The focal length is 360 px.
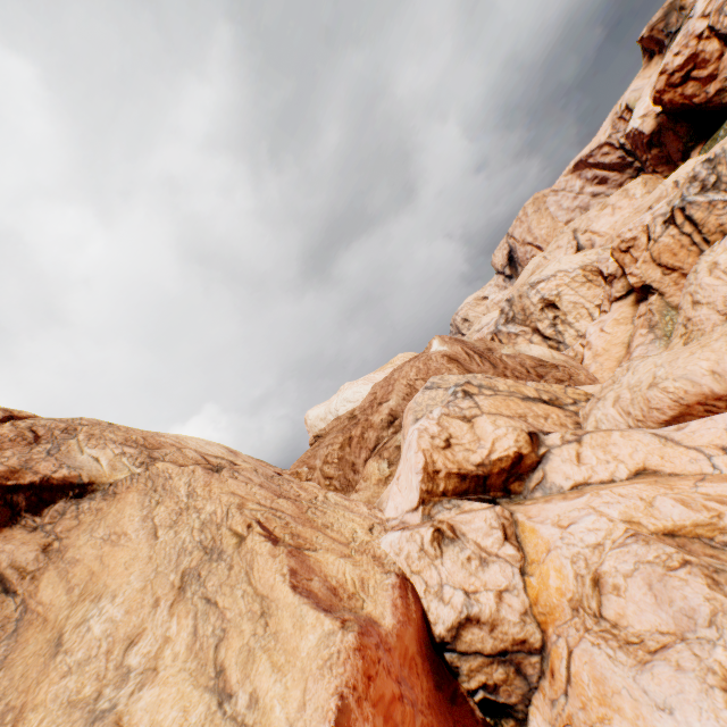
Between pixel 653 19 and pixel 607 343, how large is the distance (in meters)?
73.6

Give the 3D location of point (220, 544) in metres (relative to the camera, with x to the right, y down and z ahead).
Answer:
(-3.77, 4.79, 9.62)

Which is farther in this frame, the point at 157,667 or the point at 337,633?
the point at 157,667

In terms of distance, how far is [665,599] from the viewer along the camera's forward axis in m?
7.02

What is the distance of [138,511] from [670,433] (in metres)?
16.5

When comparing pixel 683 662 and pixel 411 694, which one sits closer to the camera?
pixel 683 662

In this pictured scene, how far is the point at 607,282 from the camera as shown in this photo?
116ft

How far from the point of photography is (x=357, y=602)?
9031 millimetres

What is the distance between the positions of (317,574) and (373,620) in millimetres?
1724

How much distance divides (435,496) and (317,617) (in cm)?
674

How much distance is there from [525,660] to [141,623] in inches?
365

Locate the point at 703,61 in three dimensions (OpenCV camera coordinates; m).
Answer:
(46.18, -40.94, 49.34)

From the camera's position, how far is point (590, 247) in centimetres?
5838

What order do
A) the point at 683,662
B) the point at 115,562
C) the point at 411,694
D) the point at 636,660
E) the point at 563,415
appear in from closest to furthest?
the point at 683,662 → the point at 636,660 → the point at 411,694 → the point at 115,562 → the point at 563,415

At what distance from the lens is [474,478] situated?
1269 centimetres

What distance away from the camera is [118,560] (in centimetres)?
963

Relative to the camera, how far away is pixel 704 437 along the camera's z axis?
1046 centimetres

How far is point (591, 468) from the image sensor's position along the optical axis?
459 inches

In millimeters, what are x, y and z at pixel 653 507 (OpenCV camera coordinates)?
(7061, 3496, 8844)

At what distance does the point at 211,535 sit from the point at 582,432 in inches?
486

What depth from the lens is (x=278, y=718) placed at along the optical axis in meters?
5.71

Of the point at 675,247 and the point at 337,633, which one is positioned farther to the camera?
the point at 675,247

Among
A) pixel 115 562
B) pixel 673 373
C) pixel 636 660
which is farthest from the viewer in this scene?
pixel 673 373
